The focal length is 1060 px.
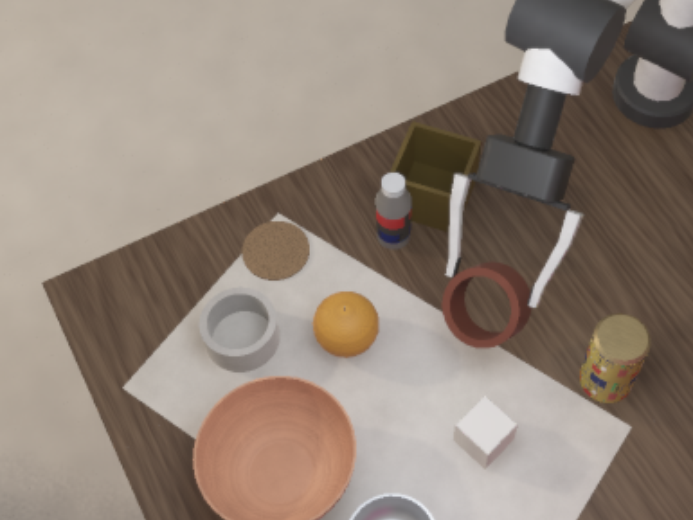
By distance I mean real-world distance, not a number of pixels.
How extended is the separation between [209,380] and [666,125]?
28.77 inches

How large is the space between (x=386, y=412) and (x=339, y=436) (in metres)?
0.08

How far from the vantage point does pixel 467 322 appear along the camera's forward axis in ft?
4.16

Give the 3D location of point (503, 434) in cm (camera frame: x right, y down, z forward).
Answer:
(18.1, 20.2, 122.1)

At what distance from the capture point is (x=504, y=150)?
117.9 centimetres

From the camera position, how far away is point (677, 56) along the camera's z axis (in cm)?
136.9

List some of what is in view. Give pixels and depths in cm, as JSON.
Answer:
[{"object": "block", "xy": [485, 432], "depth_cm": 122.3}, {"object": "coaster", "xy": [276, 251], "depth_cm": 141.2}]

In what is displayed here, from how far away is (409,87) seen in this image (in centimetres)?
235.3

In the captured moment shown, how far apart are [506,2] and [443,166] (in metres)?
1.14

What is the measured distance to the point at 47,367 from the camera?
2050 mm

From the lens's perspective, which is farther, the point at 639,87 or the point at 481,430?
the point at 639,87

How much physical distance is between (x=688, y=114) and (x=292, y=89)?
108.6cm

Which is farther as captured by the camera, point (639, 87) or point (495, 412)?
point (639, 87)

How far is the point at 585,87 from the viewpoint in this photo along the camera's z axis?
153.6cm

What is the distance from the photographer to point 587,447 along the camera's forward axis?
4.141 feet

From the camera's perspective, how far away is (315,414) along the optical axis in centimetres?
126.8

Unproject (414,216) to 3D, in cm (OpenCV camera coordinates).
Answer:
(9.2, -5.8, 142.0)
